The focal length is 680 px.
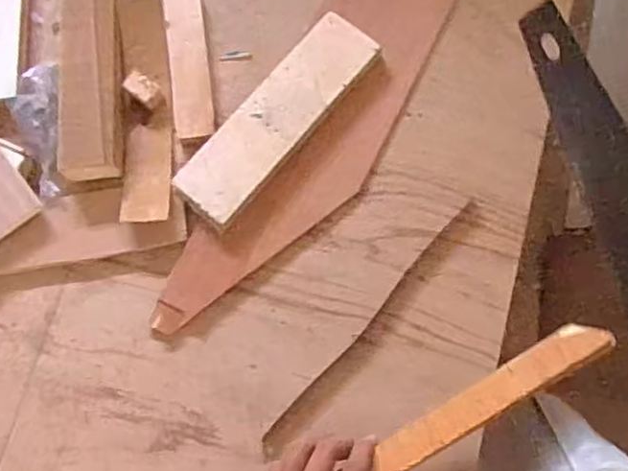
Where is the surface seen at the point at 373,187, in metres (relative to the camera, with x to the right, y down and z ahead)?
(0.063, -0.048, 0.687)

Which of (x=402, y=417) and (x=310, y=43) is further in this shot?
(x=310, y=43)

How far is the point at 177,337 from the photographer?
26.04 inches

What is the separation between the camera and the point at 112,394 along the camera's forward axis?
26.07 inches

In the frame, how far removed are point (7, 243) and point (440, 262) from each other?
1.399 feet

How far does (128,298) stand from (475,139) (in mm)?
381

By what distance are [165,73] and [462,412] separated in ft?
1.50

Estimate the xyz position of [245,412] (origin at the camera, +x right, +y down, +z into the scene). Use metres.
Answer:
(-0.060, 0.165, 0.644)

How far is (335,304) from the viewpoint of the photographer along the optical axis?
2.169 feet

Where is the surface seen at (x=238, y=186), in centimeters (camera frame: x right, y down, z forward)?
(-7.1, -4.7, 67.4)

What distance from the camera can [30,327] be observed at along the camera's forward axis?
2.250 feet

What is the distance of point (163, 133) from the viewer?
71.5 centimetres

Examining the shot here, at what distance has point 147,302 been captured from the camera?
2.209 ft

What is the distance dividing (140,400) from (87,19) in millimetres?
386

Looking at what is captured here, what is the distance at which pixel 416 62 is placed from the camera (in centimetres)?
71.4

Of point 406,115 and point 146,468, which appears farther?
point 406,115

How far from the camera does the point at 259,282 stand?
0.67 meters

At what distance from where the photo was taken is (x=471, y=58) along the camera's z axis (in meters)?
0.71

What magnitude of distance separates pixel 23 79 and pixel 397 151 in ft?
1.30

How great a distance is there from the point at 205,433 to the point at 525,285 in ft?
1.08
